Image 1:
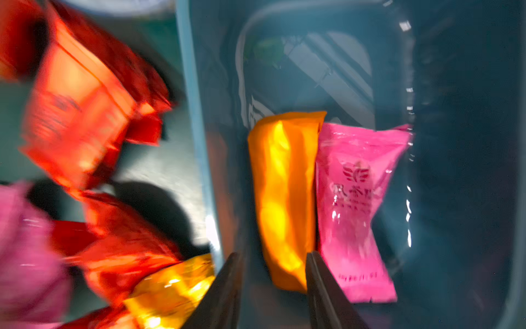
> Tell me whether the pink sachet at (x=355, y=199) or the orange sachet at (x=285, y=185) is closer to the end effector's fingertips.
The orange sachet
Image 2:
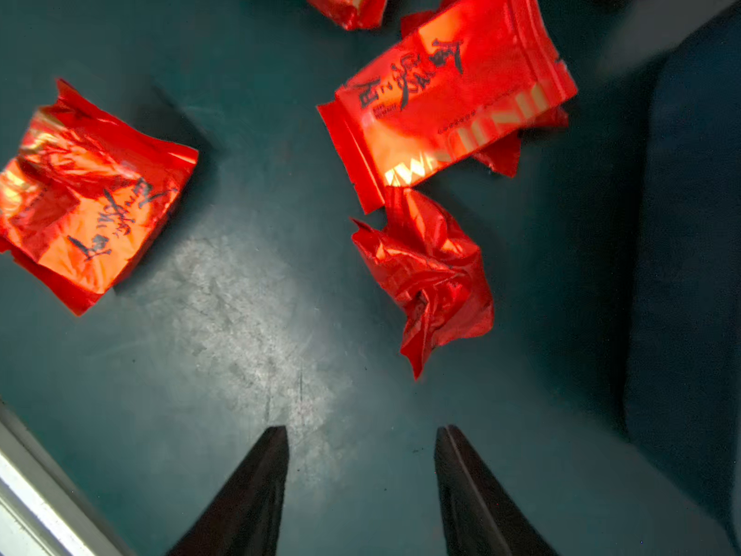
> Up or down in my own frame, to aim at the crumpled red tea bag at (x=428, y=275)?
Up
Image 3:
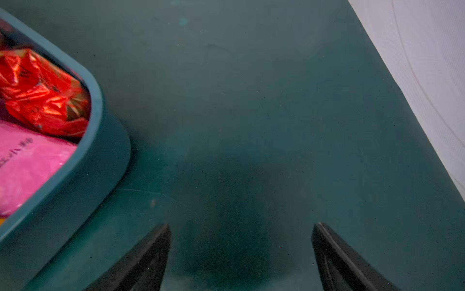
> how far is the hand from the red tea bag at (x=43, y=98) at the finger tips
154 millimeters
